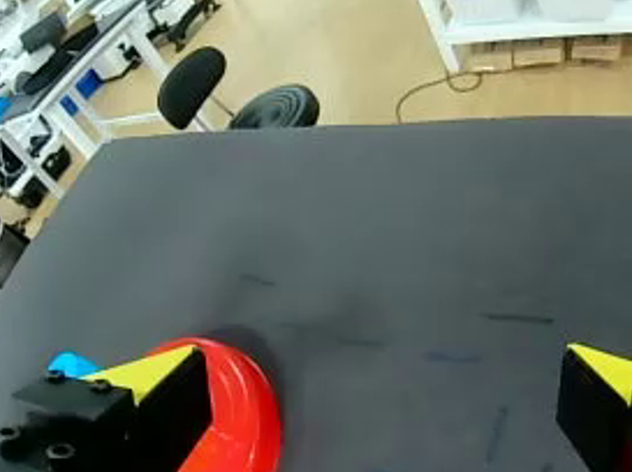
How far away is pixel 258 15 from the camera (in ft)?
10.202

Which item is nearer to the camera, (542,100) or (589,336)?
(589,336)

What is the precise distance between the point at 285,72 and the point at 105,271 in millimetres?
1954

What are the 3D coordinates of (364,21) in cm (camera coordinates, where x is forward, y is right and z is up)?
(226.5, 21.9, 106.1)

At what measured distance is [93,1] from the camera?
129.62 inches

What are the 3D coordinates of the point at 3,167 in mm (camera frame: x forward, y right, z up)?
(2987, -2278, 409)

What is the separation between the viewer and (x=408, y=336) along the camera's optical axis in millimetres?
315

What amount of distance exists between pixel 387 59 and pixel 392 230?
176.3 cm

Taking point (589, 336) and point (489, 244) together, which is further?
point (489, 244)

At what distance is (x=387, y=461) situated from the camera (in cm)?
27.0

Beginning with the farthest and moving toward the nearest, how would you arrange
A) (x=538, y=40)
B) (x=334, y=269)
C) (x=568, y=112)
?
1. (x=538, y=40)
2. (x=568, y=112)
3. (x=334, y=269)

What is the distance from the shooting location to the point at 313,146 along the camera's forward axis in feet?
1.631

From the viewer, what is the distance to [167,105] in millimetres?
1321

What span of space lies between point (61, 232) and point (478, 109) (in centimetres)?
129.8

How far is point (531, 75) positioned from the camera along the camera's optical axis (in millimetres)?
1471

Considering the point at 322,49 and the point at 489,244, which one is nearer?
the point at 489,244

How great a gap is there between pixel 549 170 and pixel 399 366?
18.1 cm

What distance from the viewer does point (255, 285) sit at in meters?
0.418

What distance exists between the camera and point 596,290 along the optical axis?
261 mm

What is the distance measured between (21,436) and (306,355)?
0.939ft

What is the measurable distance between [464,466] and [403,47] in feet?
6.467

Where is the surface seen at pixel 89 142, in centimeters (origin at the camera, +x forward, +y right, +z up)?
(183.8, -94.4, 35.4)

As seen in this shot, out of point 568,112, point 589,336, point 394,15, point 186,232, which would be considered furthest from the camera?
point 394,15
